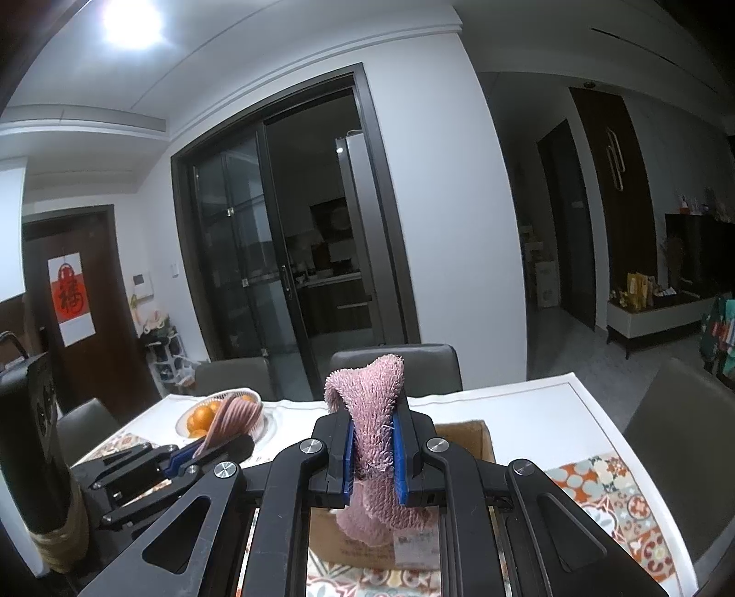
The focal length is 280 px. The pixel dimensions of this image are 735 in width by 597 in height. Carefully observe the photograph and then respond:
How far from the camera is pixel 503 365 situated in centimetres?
144.8

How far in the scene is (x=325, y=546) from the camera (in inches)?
10.04

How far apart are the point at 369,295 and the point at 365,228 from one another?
42.5 cm

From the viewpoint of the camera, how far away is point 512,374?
1451 mm

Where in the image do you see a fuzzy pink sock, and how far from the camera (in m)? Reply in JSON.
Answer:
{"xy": [370, 427], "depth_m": 0.102}

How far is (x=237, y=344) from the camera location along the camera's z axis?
1960 mm

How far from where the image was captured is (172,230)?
168.1 centimetres

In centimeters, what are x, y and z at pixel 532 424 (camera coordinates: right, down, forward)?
(32.2, 21.6, 47.1)

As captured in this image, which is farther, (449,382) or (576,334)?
(576,334)

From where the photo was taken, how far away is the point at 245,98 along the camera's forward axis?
129.4 cm

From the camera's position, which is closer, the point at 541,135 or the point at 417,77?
the point at 417,77

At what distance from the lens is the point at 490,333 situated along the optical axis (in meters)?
1.416

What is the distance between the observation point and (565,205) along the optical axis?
7.846ft

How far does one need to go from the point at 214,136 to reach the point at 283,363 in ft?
5.567

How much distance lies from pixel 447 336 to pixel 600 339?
181.7 centimetres

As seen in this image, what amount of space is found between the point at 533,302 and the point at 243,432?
370.9cm

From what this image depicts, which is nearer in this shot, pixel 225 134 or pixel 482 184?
pixel 482 184

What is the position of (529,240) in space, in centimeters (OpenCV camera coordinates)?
(202.2, -97.6, 314.0)
